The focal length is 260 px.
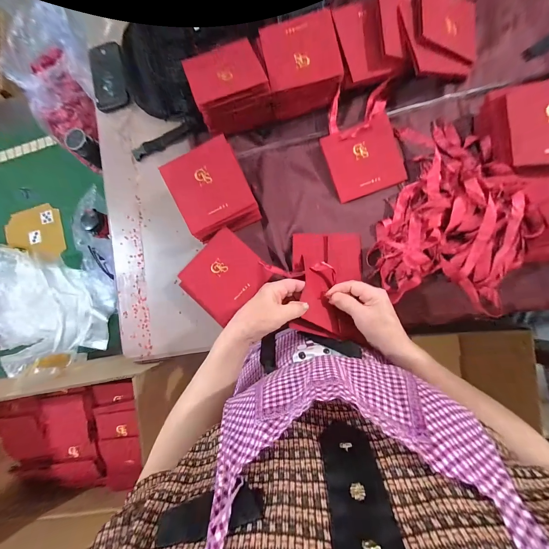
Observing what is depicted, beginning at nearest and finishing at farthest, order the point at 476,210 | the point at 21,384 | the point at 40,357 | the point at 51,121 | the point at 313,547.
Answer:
1. the point at 313,547
2. the point at 476,210
3. the point at 21,384
4. the point at 40,357
5. the point at 51,121

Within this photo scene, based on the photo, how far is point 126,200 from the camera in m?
0.599

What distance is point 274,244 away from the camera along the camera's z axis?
54.2 cm

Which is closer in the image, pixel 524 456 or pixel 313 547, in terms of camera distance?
pixel 313 547

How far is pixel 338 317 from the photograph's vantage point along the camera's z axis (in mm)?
397

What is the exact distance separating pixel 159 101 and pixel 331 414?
0.699m

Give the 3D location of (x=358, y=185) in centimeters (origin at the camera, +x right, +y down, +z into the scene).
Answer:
(17.5, -18.6, 53.9)

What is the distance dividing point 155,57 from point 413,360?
0.780m

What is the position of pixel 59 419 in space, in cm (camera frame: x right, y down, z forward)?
(-64.9, 43.8, 77.9)

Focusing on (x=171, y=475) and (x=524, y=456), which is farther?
(x=524, y=456)

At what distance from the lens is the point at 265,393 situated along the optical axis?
9.49 inches

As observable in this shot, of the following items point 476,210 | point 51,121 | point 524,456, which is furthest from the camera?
point 51,121

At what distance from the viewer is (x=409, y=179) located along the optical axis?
21.07 inches

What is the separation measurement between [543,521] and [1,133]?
5.649 feet

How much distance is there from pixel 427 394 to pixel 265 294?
0.702 feet

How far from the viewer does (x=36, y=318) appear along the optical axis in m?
0.820

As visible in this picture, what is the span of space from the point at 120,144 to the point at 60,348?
0.568 metres

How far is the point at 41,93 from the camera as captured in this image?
2.363ft

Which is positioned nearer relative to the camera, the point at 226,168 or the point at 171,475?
the point at 171,475

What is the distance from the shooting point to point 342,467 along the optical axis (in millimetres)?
184

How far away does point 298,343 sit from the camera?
1.324ft

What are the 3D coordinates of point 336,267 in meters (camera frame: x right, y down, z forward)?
(0.125, -0.015, 0.524)

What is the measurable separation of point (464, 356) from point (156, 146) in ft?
4.748
